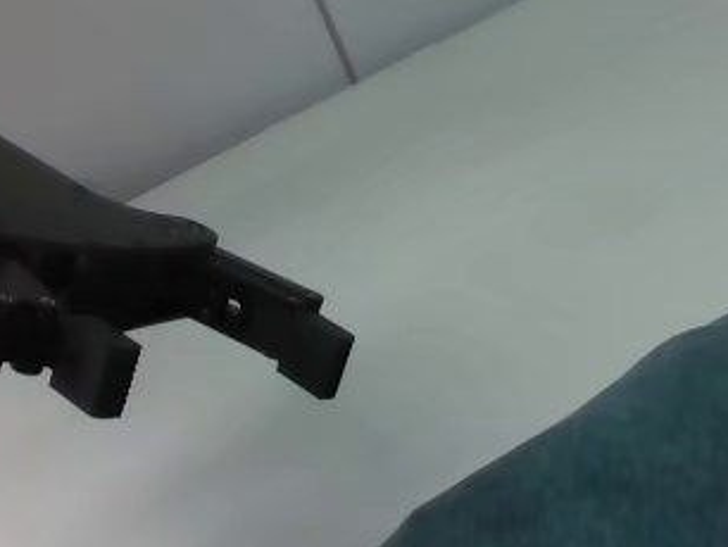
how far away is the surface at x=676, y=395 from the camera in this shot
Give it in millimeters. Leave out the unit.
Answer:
473
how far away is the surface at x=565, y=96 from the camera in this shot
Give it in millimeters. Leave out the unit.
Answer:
773
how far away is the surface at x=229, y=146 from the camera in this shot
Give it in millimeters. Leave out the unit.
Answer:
920
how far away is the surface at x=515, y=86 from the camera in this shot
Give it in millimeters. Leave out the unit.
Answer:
816
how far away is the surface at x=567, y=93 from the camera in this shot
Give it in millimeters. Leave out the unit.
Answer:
775
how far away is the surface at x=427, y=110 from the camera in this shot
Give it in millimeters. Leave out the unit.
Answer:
837
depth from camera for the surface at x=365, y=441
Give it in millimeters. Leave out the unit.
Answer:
554
